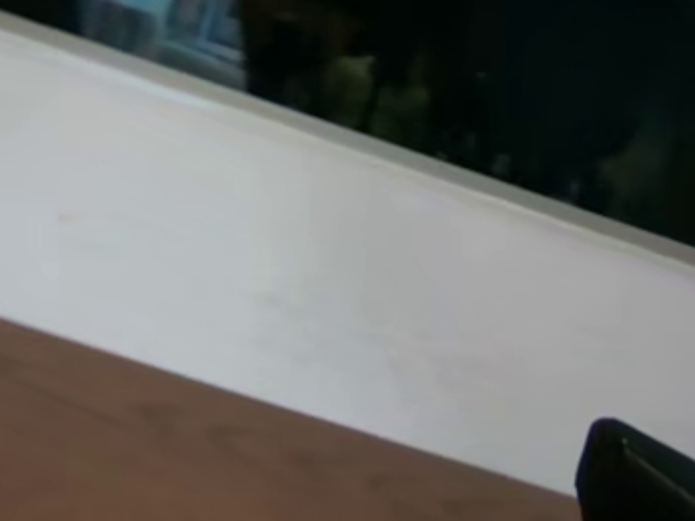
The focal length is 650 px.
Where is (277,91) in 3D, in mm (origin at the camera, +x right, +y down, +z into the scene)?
(-85, -203, 767)

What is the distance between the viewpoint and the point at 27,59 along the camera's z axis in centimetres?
70.7

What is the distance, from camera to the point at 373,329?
2.846 ft

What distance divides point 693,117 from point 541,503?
1.752 feet

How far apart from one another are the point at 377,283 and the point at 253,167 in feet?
0.71

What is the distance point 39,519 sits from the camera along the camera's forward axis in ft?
1.86

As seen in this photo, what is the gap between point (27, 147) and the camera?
743mm

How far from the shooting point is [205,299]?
83.2 cm

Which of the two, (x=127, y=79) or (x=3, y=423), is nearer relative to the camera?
(x=3, y=423)

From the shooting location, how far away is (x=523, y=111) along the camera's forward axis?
2.657 ft

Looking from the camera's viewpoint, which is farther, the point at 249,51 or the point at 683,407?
the point at 683,407

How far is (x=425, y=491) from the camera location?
33.49 inches

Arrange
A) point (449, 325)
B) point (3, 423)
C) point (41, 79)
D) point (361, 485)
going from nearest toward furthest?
point (3, 423), point (41, 79), point (361, 485), point (449, 325)

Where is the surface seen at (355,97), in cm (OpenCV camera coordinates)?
(0.8, -19.6, 78.0)

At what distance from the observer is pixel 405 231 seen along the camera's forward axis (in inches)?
32.46

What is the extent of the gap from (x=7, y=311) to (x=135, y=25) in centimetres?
41.1

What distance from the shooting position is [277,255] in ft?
2.69

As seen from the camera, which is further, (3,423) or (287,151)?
(287,151)

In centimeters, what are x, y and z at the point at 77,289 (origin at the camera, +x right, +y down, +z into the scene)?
(-35.3, 3.9, 81.2)

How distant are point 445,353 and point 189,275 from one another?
35.1cm

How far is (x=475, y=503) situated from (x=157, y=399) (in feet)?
1.40

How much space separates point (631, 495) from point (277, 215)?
72.8cm

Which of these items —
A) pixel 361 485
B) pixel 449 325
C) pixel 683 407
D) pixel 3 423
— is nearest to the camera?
pixel 3 423
